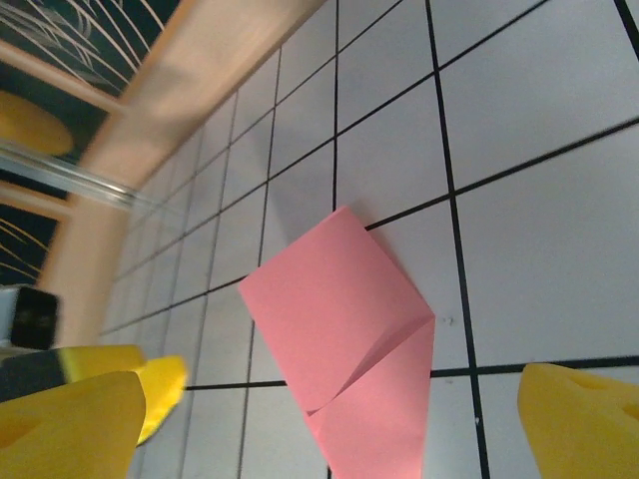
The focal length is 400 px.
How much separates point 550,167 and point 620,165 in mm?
29

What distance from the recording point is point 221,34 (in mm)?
507

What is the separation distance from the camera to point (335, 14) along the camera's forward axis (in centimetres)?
40.8

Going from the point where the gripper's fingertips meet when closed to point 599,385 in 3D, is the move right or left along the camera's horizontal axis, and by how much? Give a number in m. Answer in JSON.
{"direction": "right", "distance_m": 0.052}

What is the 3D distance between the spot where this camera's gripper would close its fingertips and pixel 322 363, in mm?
150

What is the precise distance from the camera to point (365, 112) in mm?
319

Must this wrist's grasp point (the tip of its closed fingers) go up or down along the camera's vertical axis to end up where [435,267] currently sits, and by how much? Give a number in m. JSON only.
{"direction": "up", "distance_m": 0.021}

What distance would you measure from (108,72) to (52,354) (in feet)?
1.686

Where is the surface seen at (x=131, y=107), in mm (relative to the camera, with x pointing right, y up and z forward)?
(-306, 222, 637)

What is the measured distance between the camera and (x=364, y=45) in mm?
350

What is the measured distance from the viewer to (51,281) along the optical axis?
29.45 inches

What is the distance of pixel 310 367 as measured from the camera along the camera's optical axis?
24.0cm

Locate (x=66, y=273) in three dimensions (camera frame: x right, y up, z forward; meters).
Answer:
(-0.497, -0.059, 0.769)

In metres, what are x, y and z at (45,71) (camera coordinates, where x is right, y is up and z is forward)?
(-0.406, 0.256, 0.580)

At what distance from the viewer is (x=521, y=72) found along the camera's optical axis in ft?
0.729

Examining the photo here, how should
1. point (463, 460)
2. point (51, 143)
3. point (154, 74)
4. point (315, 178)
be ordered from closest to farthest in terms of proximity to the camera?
point (463, 460) → point (315, 178) → point (154, 74) → point (51, 143)

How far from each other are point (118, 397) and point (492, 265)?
0.582 ft

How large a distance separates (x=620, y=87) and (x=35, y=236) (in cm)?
89.5

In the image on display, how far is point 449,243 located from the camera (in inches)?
8.81

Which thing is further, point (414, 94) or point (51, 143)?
point (51, 143)

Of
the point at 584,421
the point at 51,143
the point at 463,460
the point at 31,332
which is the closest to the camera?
the point at 584,421

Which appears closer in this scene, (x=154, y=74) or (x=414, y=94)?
(x=414, y=94)

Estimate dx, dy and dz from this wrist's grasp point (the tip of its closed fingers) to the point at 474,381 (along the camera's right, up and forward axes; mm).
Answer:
(73, -33, 97)

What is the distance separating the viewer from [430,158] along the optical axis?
25.3 centimetres

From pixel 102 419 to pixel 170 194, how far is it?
0.617 m

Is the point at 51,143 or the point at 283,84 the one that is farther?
the point at 51,143

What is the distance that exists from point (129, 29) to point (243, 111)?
18.3 cm
